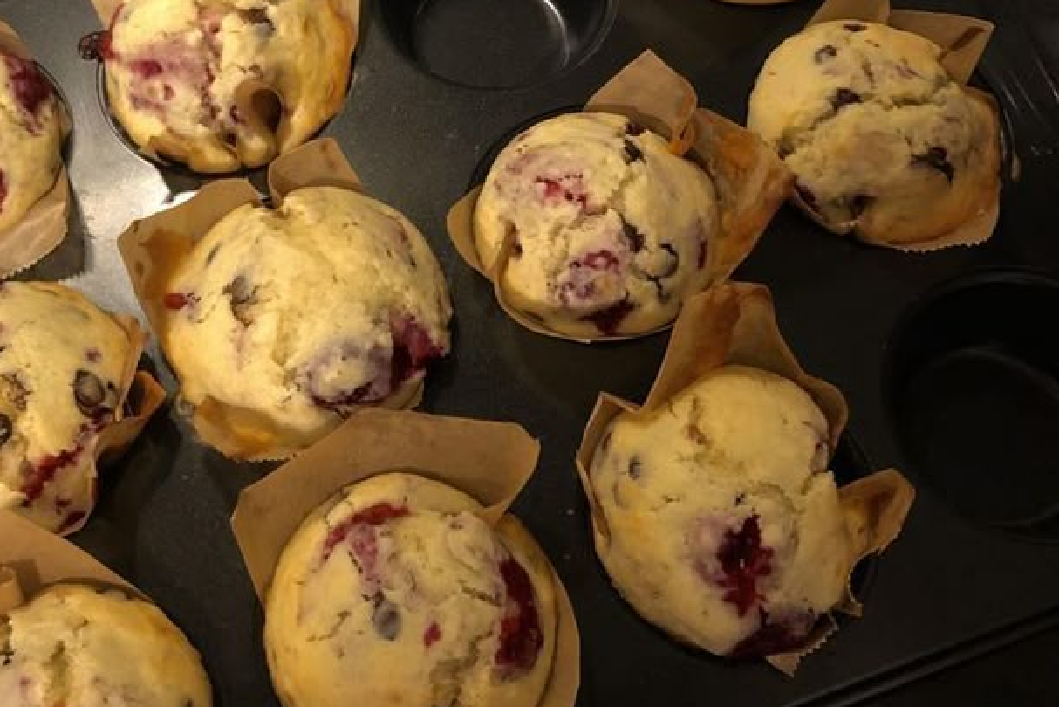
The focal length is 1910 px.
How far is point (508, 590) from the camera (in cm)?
45.2
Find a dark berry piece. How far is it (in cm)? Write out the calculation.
Pixel: (517, 622)
Opposite edges: (517, 559), (519, 671)
Size in the image = sqrt((519 - 517)^2 + (671 - 559)^2) = 112 px
Actual size: about 2.6 cm
Distance from the camera = focal length * actual size / size in the image = 1910 * 2.6 / 112 = 44.3 cm
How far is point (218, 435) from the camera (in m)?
0.49
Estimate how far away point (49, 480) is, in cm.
47.4
